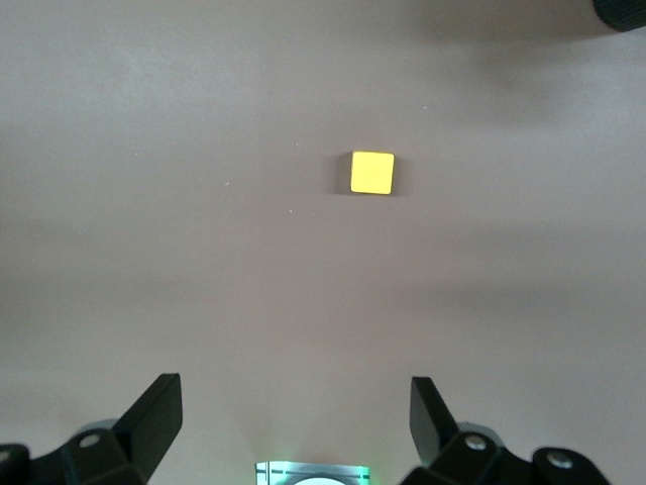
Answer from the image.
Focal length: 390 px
[INFO] depth order the spot at pixel (201, 377) vs the block located at (370, 172) - farther: the spot at pixel (201, 377)
[INFO] closest between the spot at pixel (366, 386) and the spot at pixel (298, 23): the spot at pixel (298, 23)
[INFO] the spot at pixel (271, 28) distance to camera: 19.3 in
